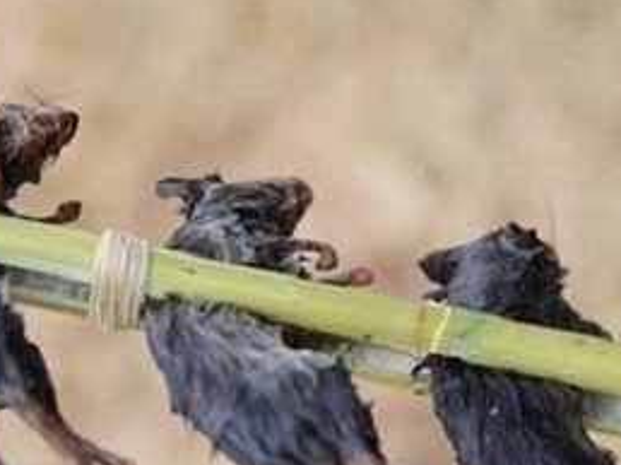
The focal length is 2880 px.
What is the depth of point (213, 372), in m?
0.719
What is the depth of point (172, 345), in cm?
72.7
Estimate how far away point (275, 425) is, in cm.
70.9
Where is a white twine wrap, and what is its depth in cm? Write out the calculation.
Pixel: (119, 280)
Opposite edges: (111, 328), (123, 232)
Size in the image = sqrt((123 - 111)**2 + (328 - 232)**2) = 97 px
Physical size ~ 2.5 cm
Depth = focal length * physical size / size in the image = 2880 * 2.5 / 97 = 74.2 cm
